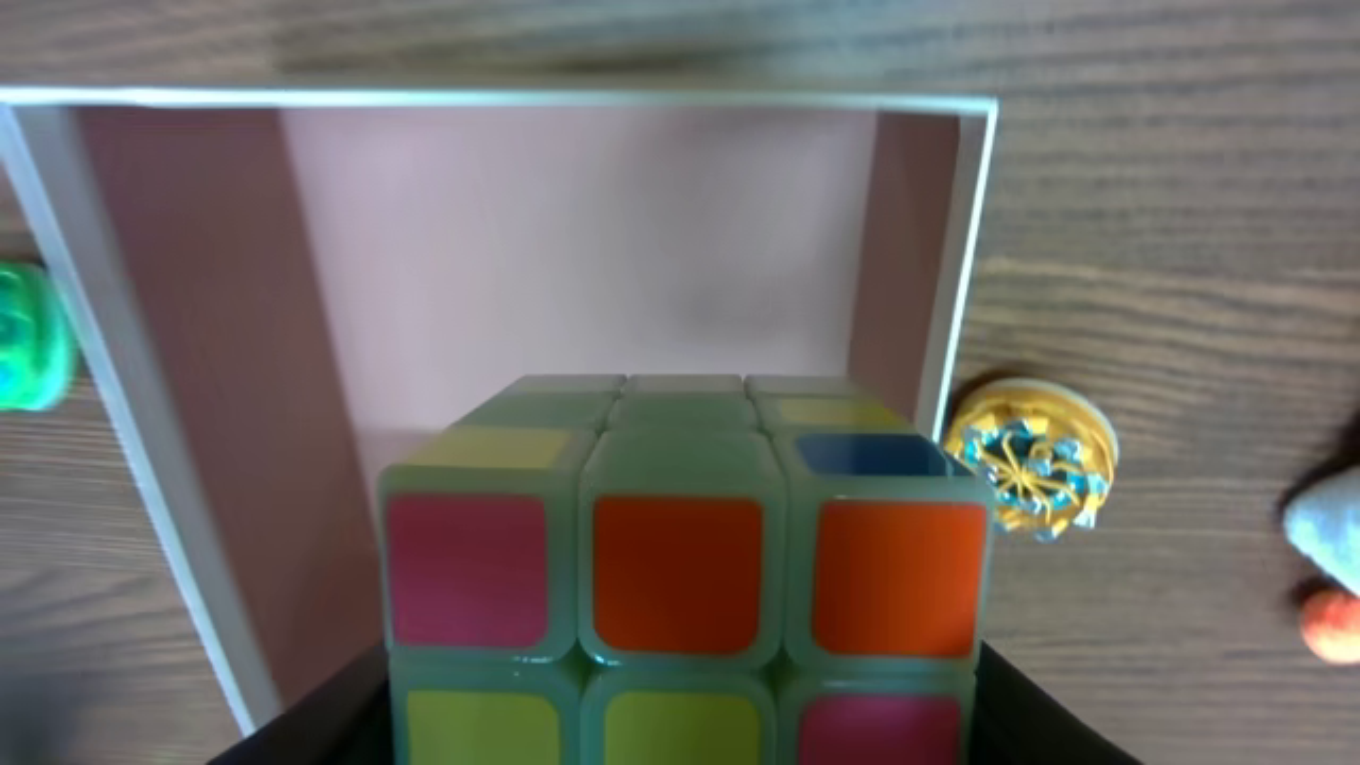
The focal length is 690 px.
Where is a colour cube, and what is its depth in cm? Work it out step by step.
Location: (687, 545)
Endpoints: (385, 569), (984, 569)
Size in the image = 984 - 385 = 599 px
Actual size: about 5.4 cm
Distance = focal length * actual size / size in the image = 690 * 5.4 / 599 = 6.2 cm
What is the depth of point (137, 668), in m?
0.34
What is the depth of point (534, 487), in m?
0.06
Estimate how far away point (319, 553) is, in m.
0.24
